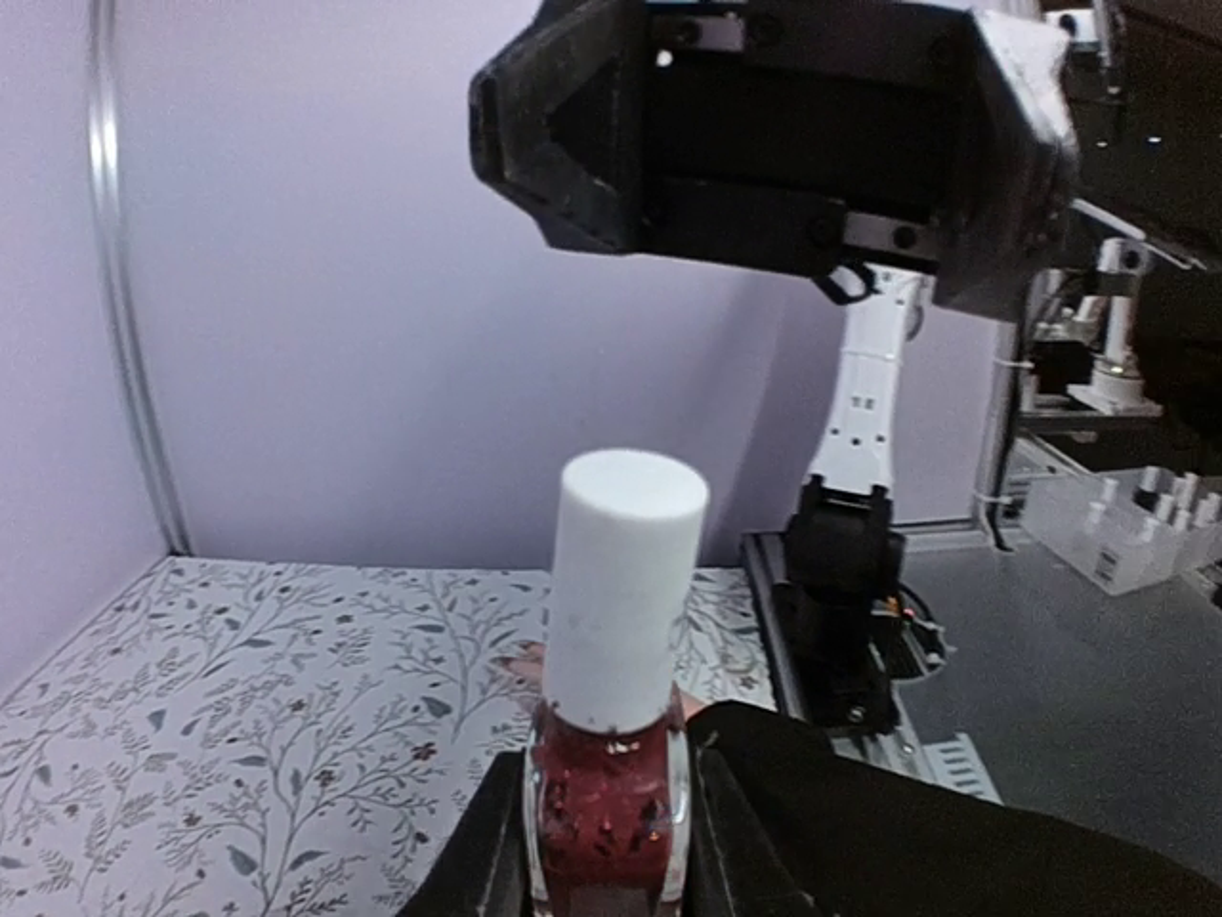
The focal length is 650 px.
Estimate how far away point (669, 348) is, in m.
0.635
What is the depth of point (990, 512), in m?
0.659
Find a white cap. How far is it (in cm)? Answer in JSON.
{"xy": [634, 507], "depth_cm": 6.5}
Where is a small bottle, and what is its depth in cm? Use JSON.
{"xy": [608, 782], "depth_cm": 7.1}
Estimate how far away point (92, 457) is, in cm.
60.5
